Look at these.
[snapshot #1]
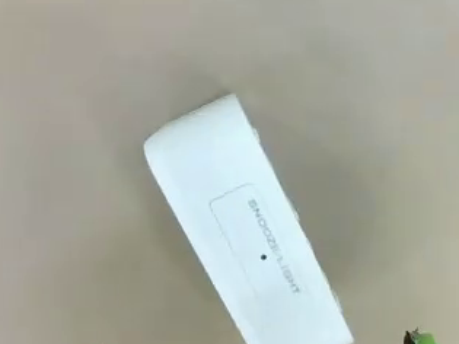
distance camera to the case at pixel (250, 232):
23.0 cm.
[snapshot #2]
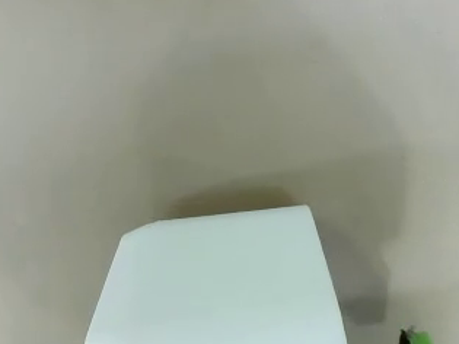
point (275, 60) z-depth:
13.0 cm.
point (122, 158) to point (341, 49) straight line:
6.4 cm.
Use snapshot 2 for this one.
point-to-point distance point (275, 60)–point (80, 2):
5.1 cm.
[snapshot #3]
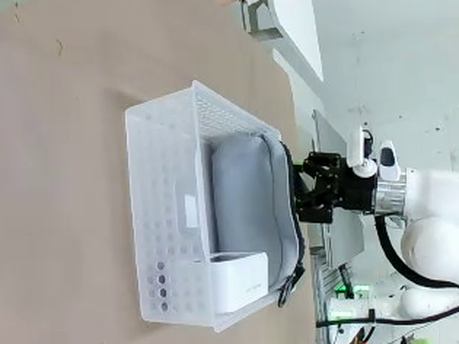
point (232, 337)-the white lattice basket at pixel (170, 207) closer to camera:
The white lattice basket at pixel (170, 207).
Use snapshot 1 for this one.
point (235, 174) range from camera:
22.6 cm.
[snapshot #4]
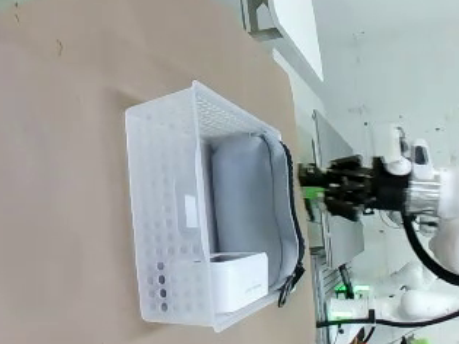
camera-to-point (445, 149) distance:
326.2 cm.
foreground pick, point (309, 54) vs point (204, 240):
Point (204, 240).
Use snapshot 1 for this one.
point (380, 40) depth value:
28.0 cm.
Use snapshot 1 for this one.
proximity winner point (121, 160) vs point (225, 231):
Point (225, 231).
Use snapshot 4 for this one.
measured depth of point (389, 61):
342.4 cm.
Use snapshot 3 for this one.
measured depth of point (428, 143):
330.3 cm.
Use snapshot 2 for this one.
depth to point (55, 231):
15.1 cm.
